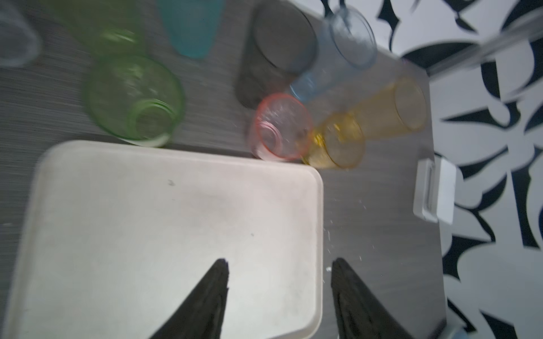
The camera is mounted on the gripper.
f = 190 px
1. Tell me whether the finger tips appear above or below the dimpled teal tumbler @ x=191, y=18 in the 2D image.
Below.
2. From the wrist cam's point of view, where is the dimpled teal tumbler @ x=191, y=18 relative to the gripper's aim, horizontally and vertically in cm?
Left: 10 cm, up: 13 cm.
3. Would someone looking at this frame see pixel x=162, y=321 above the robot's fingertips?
No.
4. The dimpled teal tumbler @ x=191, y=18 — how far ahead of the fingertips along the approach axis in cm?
21 cm.
